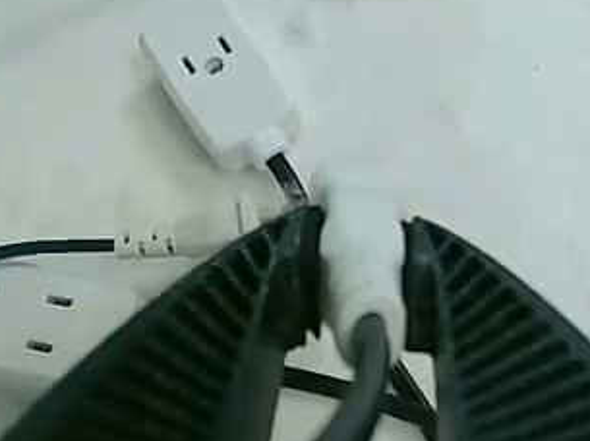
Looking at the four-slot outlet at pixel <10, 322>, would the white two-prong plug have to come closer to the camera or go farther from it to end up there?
farther
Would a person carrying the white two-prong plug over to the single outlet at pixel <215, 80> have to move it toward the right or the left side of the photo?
left
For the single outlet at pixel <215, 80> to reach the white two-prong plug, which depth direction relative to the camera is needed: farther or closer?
closer
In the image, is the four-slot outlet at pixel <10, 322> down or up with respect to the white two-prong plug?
down
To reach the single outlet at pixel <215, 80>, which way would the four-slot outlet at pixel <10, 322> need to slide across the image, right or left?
right
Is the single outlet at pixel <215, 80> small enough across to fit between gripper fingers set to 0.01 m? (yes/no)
no
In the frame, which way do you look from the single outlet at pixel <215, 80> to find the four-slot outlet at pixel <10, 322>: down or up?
down
